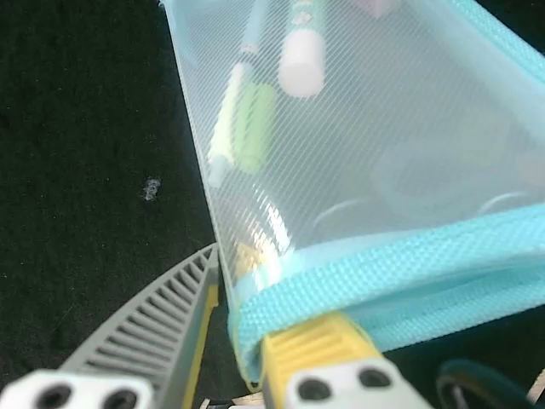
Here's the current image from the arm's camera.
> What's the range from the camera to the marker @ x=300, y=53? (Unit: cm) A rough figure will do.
From the viewpoint of this photo, the marker @ x=300, y=53 is 19 centimetres away.
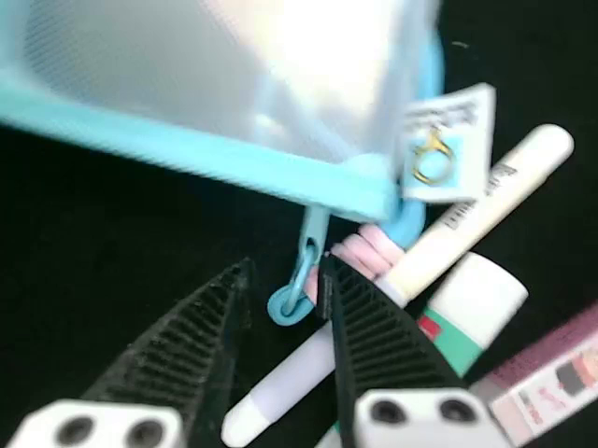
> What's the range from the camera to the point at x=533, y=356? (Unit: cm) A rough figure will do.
From the viewpoint of this photo, the point at x=533, y=356 is 13 centimetres away.
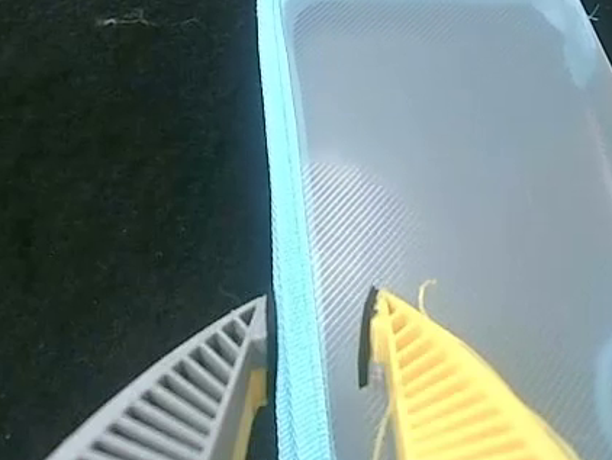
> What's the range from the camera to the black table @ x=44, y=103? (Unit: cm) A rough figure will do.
From the viewpoint of this photo, the black table @ x=44, y=103 is 26 centimetres away.
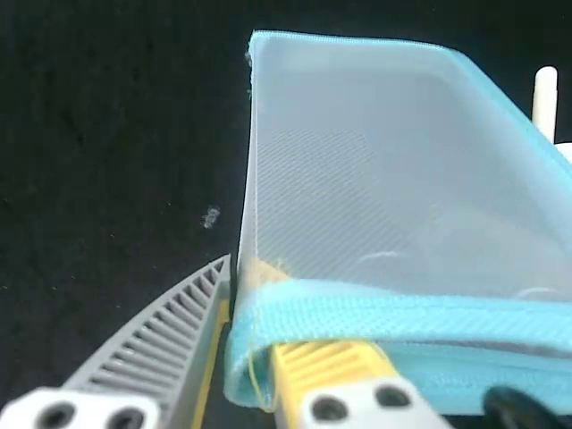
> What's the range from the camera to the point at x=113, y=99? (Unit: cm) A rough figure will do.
From the viewpoint of this photo, the point at x=113, y=99 is 26 centimetres away.
